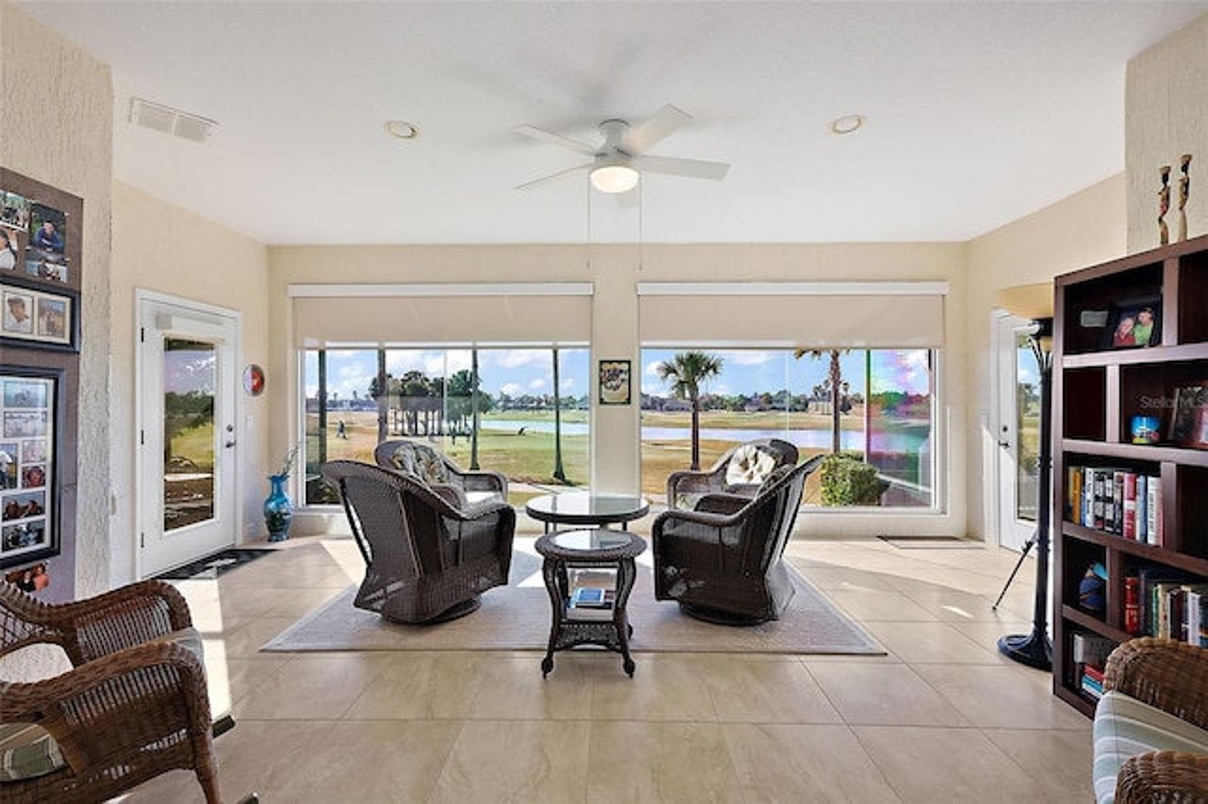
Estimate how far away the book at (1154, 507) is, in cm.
207.4
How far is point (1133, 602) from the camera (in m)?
2.170
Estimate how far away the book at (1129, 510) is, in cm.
217.6
